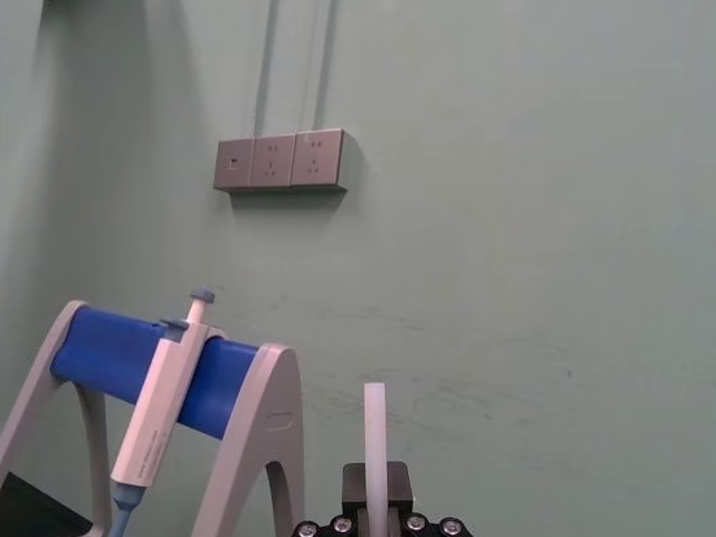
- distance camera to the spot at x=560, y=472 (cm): 59.9
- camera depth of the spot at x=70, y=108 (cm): 125.2
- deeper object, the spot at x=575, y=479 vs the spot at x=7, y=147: spot at x=7, y=147
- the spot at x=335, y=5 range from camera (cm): 86.8
